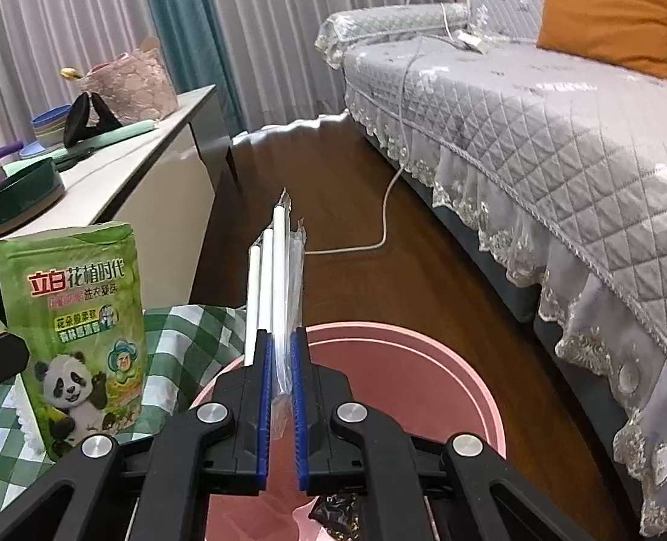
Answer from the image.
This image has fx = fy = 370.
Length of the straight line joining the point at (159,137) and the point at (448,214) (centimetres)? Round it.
About 61 centimetres
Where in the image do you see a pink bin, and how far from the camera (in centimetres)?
(401,379), 34 centimetres
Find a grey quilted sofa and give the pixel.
(584,145)
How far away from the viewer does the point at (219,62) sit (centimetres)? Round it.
About 172 centimetres
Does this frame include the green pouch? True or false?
True
